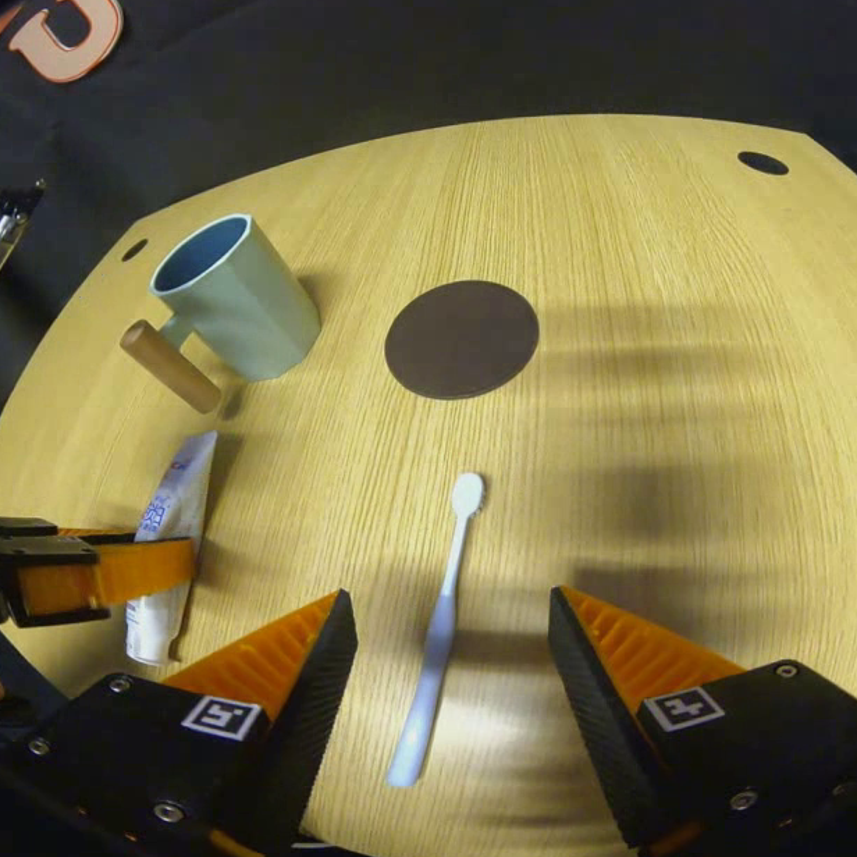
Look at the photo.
[request] For a two-finger grasp, how wide is the dark round coaster at (463, 335)?
[reply] From the image, the width of the dark round coaster at (463, 335) is estimated at 8.4 cm.
[request] Estimate depth: the cup at (228, 287).
[reply] The camera sees the cup at (228, 287) at a depth of 20.2 cm.
